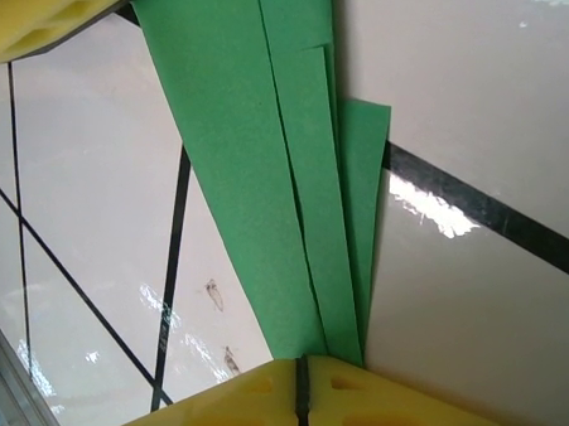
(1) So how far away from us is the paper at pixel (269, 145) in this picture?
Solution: Approx. 3.4 in
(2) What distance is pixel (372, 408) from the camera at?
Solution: Approx. 2.8 in
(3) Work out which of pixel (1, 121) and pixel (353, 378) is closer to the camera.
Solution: Pixel (353, 378)
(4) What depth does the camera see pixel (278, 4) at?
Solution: Approx. 3.0 in
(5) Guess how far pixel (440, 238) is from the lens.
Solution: Approx. 2.8 in
